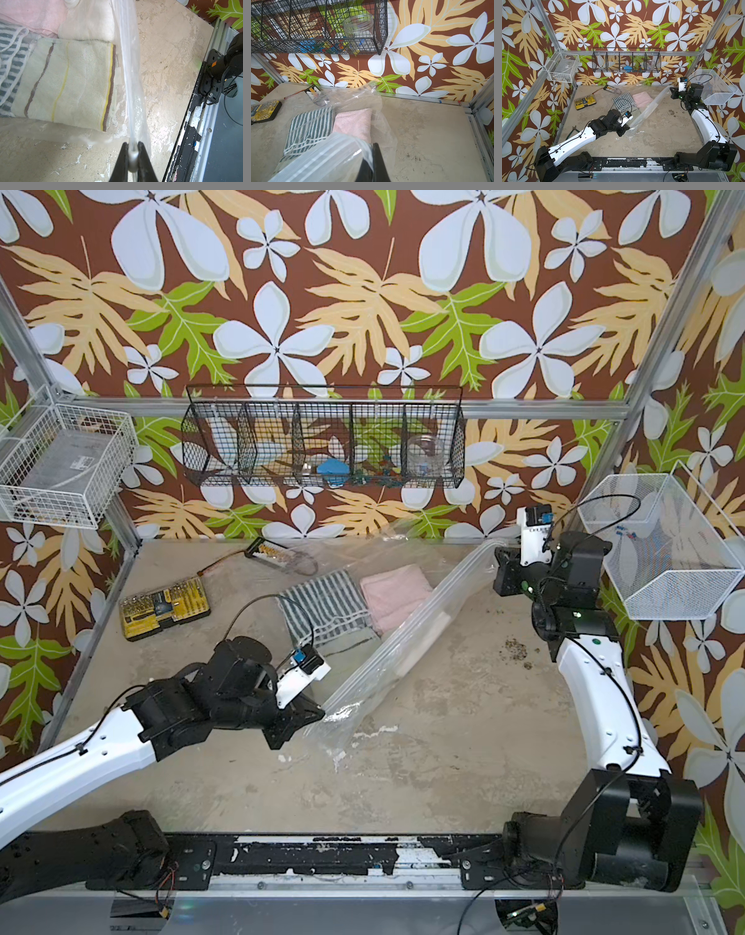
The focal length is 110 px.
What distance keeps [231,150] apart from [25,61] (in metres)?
0.56

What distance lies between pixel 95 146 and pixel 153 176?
0.22m

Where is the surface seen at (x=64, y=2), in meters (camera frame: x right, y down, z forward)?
(-0.127, -0.189, 0.259)

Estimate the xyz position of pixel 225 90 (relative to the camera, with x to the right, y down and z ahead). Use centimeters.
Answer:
(35.7, -0.2, 33.4)

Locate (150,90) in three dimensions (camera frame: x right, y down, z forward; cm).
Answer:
(8.6, -0.3, 30.9)

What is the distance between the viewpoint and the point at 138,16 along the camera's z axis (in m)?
0.39

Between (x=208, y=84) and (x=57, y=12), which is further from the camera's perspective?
(x=208, y=84)

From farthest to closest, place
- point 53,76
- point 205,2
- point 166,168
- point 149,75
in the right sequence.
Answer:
point 205,2 → point 149,75 → point 166,168 → point 53,76

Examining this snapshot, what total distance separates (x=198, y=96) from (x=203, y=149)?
14.0cm

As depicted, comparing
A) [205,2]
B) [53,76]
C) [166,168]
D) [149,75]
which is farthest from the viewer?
[205,2]

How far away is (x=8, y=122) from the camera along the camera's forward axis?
9.80 inches

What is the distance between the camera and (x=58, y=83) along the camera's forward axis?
0.23m

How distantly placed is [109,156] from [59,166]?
0.324ft

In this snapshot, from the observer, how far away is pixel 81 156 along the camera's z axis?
0.810 ft

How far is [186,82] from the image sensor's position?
1.087 ft

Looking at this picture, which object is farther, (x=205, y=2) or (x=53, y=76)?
(x=205, y=2)

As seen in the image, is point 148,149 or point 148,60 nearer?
point 148,149

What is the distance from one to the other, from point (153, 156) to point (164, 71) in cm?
22.6

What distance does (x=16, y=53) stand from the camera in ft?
0.83

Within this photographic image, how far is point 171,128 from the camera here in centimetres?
28.5

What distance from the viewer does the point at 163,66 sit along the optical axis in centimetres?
33.9

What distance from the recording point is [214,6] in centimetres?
43.4

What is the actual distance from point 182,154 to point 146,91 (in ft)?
0.58
